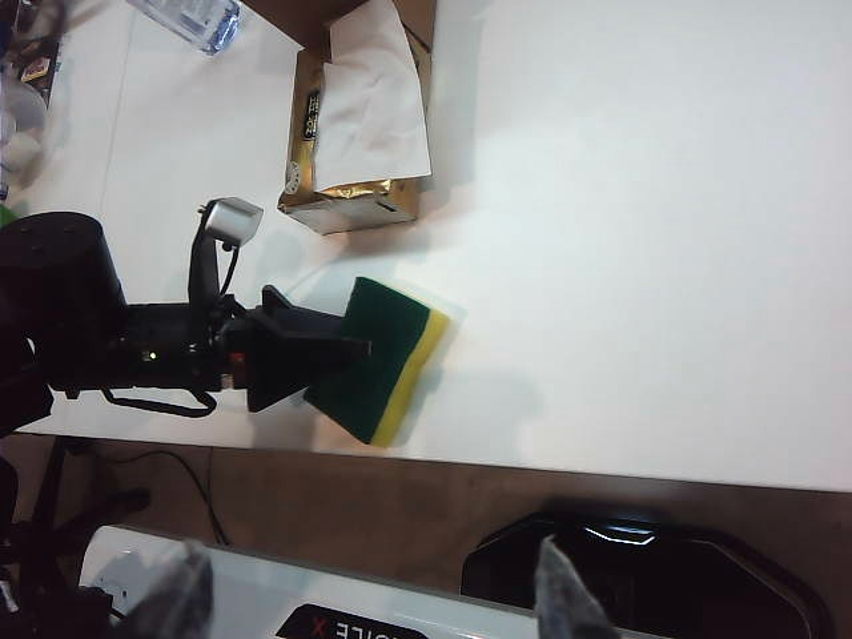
Is the sponge at (x=368, y=398) sitting left or right of the fingertips?

Left.

Quick one: fingertip distance to the brown cardboard box at (x=348, y=207) (cm)? Roughly is fine. Don't use digits.

Thirty-seven centimetres.

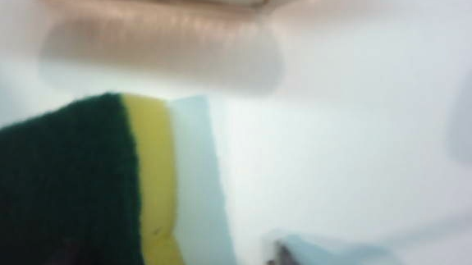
Is the sponge sitting left or right of the fingertips?

Left.

